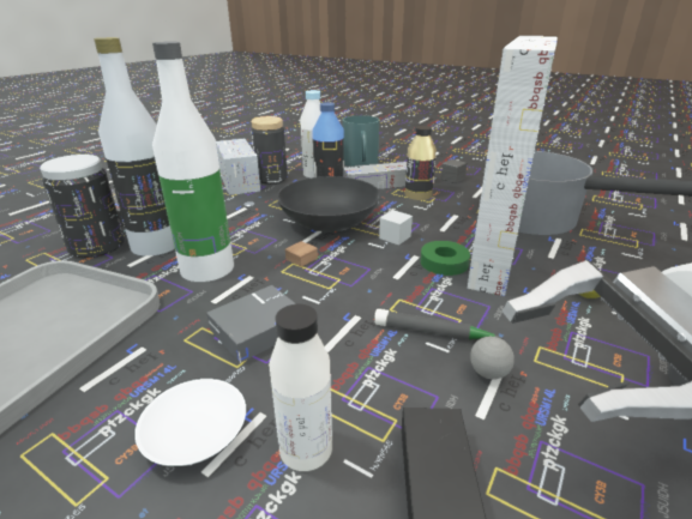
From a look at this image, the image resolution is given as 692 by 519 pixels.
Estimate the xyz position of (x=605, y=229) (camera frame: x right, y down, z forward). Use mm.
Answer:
(444, -51, 760)

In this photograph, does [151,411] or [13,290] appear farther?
[13,290]

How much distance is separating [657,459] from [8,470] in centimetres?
54.7

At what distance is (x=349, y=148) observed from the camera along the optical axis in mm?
1029

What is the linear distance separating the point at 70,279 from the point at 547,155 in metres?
0.819

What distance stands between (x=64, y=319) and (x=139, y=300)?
86 millimetres

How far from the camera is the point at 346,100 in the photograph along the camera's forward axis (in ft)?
5.802

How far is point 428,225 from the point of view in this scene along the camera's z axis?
776mm

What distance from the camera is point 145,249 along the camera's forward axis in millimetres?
685

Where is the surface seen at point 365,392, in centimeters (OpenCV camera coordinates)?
(1.9, 13.3, 44.9)

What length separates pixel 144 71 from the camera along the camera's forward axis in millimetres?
2525

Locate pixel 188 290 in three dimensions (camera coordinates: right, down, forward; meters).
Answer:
(-0.213, 0.042, 0.607)

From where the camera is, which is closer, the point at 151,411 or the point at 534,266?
the point at 151,411

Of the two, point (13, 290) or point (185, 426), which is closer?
point (185, 426)

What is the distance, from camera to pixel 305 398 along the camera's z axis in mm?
333

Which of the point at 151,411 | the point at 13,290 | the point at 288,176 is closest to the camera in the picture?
the point at 151,411

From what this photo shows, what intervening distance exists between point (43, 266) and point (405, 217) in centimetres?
53.2

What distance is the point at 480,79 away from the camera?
222.0 cm

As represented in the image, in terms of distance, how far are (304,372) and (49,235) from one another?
2.113ft

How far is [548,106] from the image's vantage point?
65.14 inches

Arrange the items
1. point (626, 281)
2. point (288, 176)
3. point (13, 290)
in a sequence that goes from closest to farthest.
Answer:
point (626, 281) < point (13, 290) < point (288, 176)

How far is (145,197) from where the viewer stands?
64.6cm

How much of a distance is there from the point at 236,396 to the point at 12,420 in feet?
0.676
